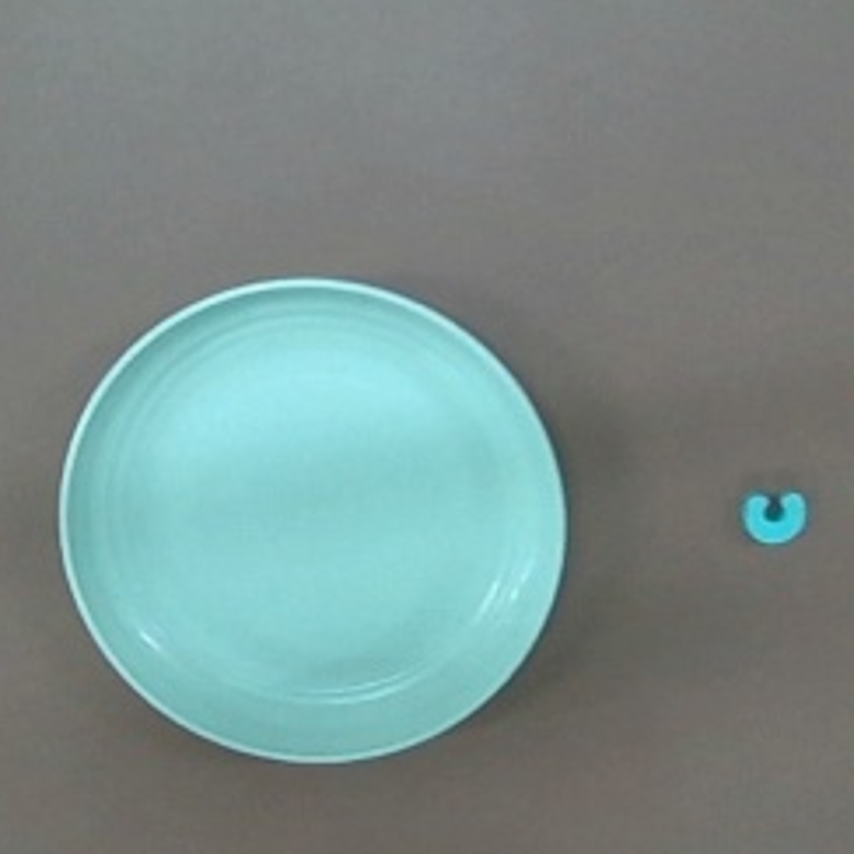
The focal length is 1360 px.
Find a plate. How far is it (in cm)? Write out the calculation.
Pixel: (309, 498)
Opposite edges: (61, 521), (565, 521)
Apparent span = 565 - 61 = 504 px
True span ≈ 19.8 cm
Depth = focal length · true span / apparent span = 1360 · 19.8 / 504 = 53.4 cm
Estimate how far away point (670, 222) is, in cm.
52.8
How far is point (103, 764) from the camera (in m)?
0.588
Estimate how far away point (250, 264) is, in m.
0.527
